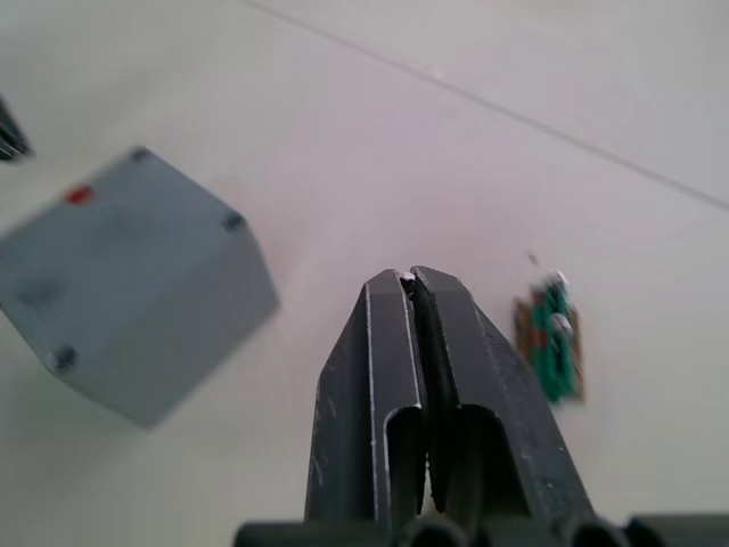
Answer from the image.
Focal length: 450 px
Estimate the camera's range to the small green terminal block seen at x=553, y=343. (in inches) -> 7.1 in.
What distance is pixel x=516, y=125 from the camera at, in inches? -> 11.2 in.
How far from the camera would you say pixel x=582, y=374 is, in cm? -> 18.7 cm.
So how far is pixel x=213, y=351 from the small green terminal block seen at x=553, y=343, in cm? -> 14.1 cm.
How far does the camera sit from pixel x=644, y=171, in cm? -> 25.7 cm.
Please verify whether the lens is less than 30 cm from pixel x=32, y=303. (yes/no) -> Yes.
